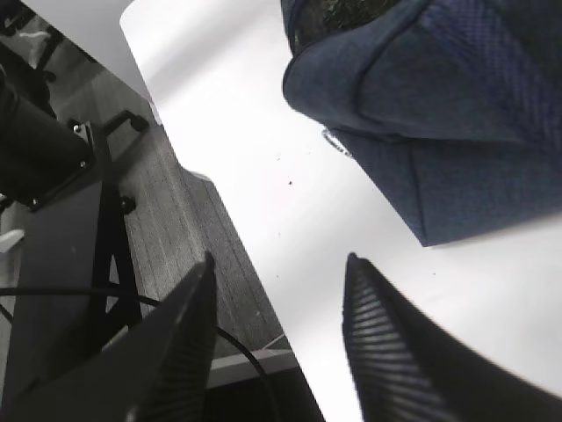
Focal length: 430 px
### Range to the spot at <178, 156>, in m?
0.47 metres

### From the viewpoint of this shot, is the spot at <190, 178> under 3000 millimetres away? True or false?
True

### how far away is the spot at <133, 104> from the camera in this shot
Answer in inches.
88 inches

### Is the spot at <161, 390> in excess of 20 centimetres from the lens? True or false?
False

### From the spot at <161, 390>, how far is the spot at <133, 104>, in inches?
93 inches

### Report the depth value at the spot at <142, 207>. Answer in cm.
182 centimetres

